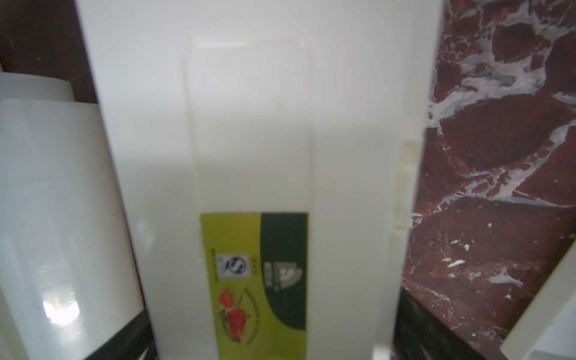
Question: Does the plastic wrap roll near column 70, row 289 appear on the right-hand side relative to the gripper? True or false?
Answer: false

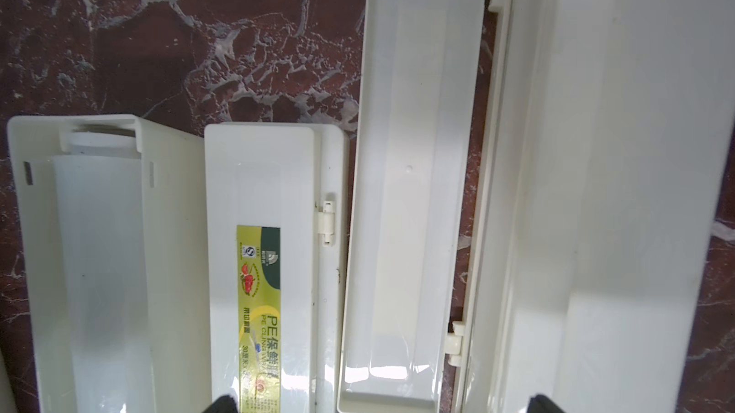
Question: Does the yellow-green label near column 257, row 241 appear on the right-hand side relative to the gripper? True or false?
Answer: false

